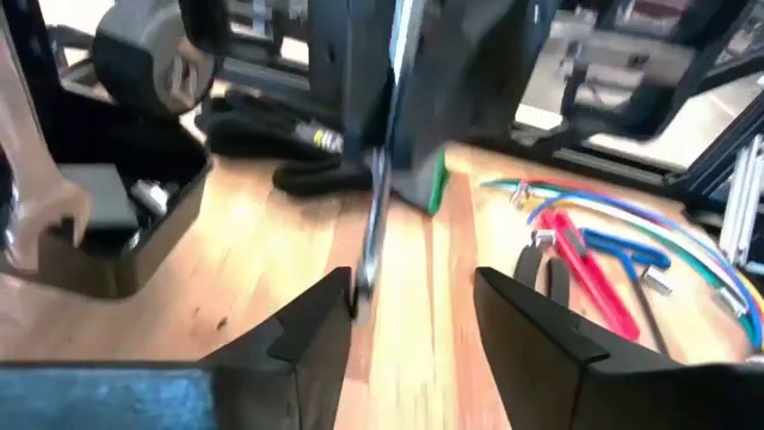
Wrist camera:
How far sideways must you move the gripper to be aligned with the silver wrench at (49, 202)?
Left by 12 centimeters
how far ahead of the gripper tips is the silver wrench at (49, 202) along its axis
Approximately 2 centimeters
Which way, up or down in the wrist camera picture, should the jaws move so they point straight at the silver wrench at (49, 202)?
Up
